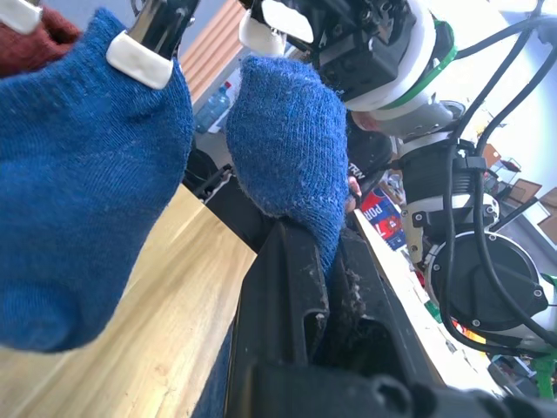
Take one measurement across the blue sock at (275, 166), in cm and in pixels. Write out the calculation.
Real size ≈ 3.0 cm
Opposite edges: (235, 166), (347, 166)
Size in pixels = 347 - 235 = 112 px
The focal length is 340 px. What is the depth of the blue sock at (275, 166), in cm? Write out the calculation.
Depth = focal length × real size / size in pixels = 340 × 3.0 / 112 = 9.1 cm
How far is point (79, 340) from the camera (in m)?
0.15
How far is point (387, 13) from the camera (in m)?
0.15
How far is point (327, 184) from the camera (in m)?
0.08
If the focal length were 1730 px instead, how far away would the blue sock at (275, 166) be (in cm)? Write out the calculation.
Depth = focal length × real size / size in pixels = 1730 × 3.0 / 112 = 46.3 cm
